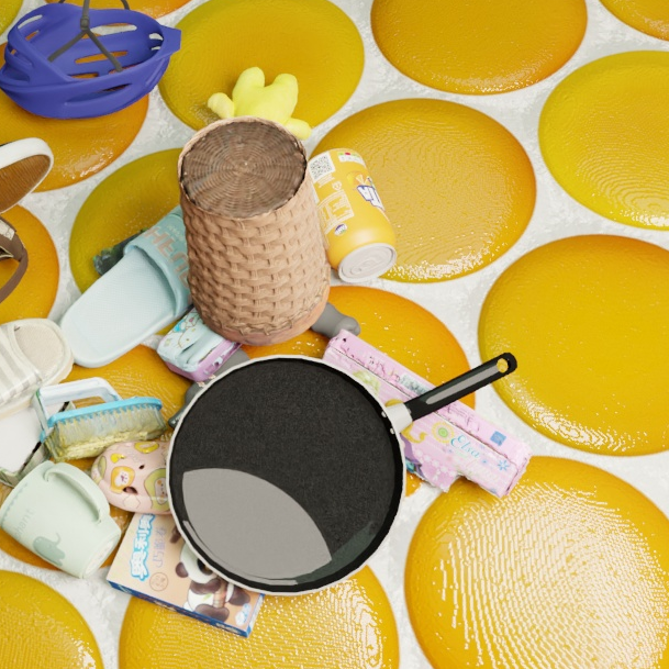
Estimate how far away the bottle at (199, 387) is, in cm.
109.1
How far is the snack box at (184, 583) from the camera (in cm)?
100.1
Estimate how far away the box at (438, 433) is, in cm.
101.8
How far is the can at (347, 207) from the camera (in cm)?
114.3
